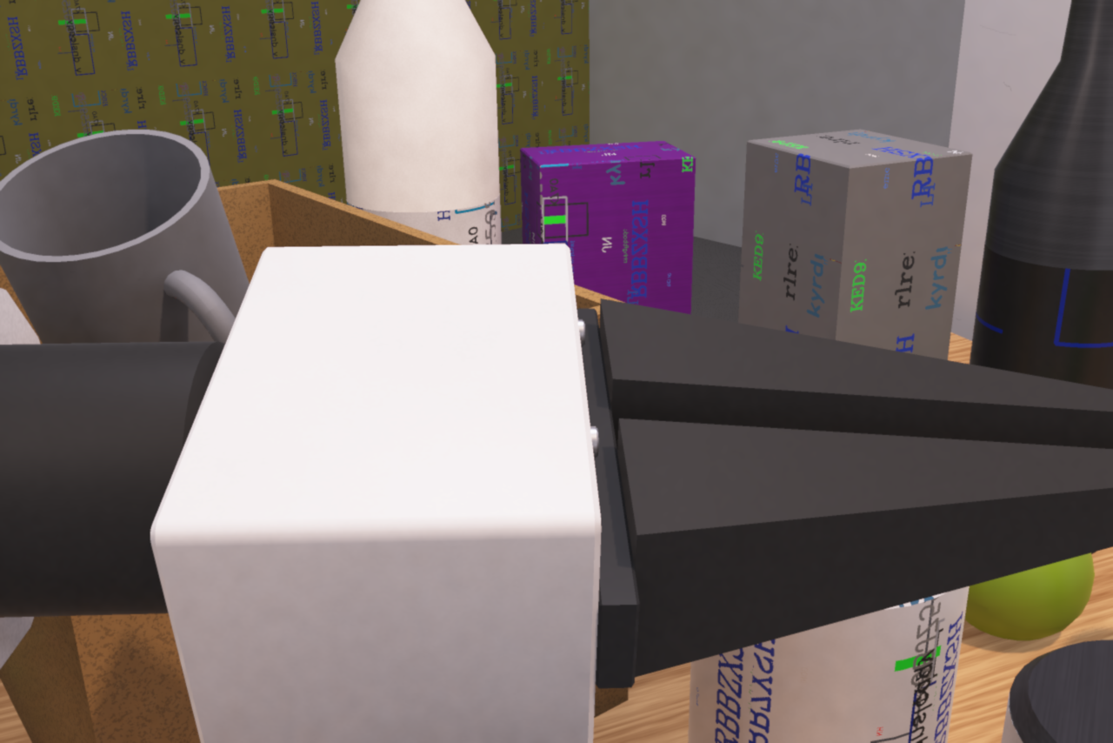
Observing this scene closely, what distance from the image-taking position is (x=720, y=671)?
346mm

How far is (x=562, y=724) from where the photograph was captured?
172 millimetres

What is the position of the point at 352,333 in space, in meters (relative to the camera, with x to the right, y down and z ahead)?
(-0.035, -0.007, 0.192)

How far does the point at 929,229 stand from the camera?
1.635 feet

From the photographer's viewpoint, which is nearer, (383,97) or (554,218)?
(383,97)

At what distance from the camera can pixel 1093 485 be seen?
0.606ft

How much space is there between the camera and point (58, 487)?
17.3 centimetres

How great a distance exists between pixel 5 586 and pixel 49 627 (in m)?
0.17

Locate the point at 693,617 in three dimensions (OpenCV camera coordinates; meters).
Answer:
(0.022, 0.039, 0.175)

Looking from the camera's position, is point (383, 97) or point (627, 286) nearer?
point (383, 97)

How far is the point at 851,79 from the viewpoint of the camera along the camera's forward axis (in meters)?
3.38

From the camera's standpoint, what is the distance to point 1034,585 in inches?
18.09

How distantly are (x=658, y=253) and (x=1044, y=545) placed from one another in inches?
19.51

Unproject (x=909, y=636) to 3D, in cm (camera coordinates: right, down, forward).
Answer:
(10.2, 7.6, 32.0)

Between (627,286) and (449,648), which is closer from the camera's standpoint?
(449,648)

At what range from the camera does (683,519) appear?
0.545 feet

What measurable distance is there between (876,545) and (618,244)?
0.50 meters

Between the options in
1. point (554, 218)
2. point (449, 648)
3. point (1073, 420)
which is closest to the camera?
point (449, 648)

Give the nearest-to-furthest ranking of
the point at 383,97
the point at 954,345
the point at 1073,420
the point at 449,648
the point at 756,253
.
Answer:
the point at 449,648 < the point at 1073,420 < the point at 756,253 < the point at 383,97 < the point at 954,345

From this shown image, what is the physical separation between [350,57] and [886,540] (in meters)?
0.48

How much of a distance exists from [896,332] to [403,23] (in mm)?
294

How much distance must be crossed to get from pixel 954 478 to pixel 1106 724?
0.435ft

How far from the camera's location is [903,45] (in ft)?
10.57
